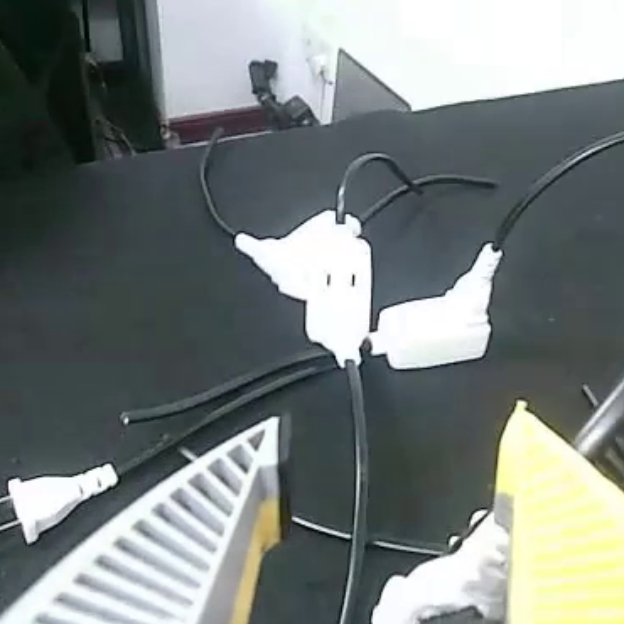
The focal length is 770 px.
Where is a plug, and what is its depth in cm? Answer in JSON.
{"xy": [39, 501], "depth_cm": 29.0}
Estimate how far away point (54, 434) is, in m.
0.33
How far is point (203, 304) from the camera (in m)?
0.39
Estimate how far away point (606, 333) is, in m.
0.40
